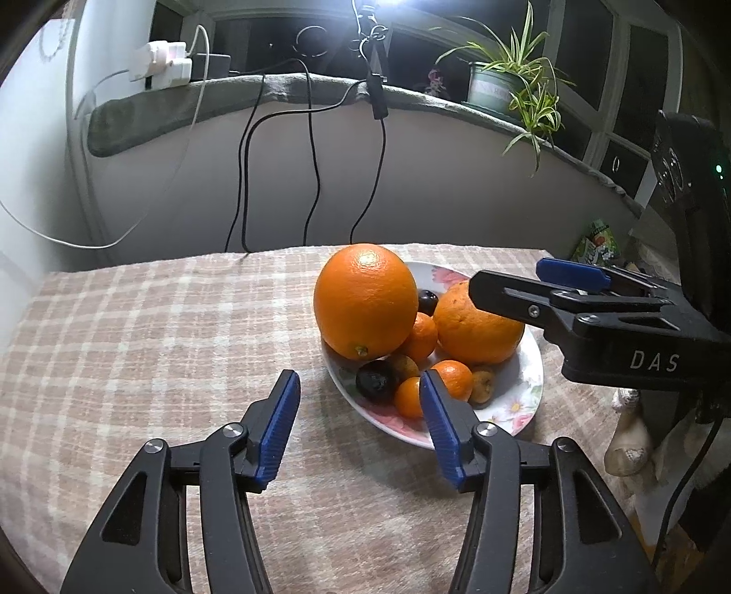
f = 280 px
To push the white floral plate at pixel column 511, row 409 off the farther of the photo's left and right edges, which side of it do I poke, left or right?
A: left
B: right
B: right

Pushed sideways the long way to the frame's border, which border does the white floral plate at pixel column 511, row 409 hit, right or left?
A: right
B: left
B: left

